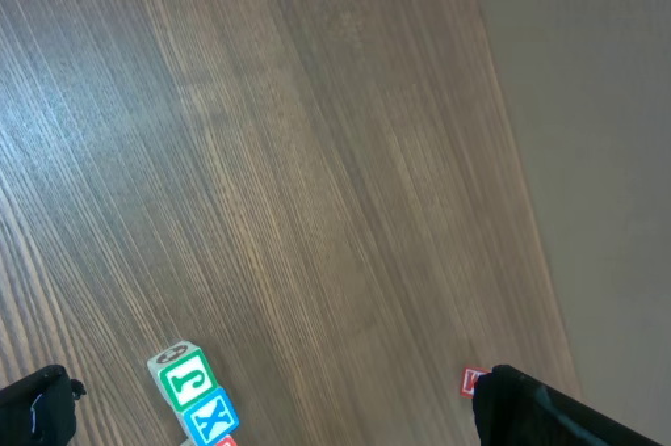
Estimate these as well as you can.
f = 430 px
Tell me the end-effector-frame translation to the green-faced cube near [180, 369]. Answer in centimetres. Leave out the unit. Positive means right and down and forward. [-6.0, 11.2, 12.5]
